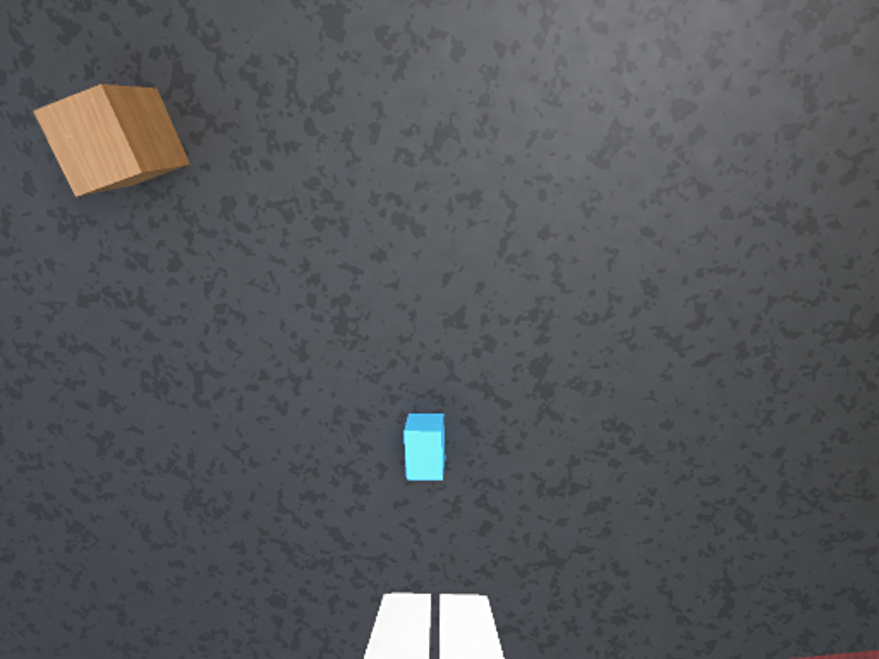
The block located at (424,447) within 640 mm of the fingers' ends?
yes
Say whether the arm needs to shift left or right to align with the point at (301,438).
left
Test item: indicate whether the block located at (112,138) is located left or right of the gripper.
left
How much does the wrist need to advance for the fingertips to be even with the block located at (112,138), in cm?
27.5 cm
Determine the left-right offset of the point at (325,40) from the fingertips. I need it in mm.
left by 68 mm
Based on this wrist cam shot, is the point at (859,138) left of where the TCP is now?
no
